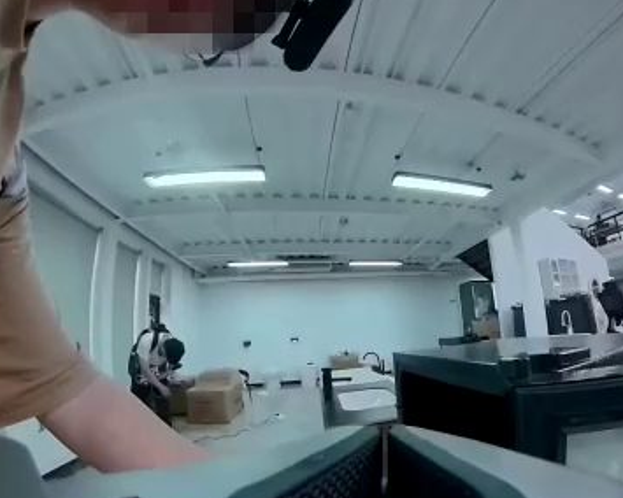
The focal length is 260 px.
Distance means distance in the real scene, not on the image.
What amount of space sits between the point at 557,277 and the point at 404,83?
4362 mm

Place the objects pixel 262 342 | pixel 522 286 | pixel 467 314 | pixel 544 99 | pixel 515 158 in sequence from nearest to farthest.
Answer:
1. pixel 544 99
2. pixel 515 158
3. pixel 522 286
4. pixel 467 314
5. pixel 262 342

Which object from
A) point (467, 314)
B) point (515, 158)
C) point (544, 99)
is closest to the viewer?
point (544, 99)

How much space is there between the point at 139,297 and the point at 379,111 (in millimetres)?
4475

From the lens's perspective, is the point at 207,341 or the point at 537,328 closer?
the point at 537,328

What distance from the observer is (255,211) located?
12.267 feet

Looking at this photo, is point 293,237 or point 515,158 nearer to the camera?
point 515,158

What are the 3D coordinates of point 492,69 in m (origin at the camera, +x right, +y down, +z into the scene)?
(1.233, -1.433, 1.565)

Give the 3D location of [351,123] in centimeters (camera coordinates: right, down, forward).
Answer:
(32.1, -114.6, 237.2)

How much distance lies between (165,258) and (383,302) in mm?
4194

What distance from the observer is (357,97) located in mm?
1850

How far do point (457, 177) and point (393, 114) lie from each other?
1.363 metres

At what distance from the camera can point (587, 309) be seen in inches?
89.23

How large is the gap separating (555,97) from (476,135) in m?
0.830

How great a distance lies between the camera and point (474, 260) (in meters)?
4.382

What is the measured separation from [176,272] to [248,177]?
3.432 metres

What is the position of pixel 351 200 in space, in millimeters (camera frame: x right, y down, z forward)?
(539, -676, 3712)

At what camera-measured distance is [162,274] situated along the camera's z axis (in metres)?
5.061

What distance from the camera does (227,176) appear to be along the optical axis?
2.632 m

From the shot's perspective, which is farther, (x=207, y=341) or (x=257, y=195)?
(x=207, y=341)

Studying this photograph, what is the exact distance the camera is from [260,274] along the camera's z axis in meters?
5.247

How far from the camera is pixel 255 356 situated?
4.983 metres

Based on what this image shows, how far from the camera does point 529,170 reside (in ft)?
8.486
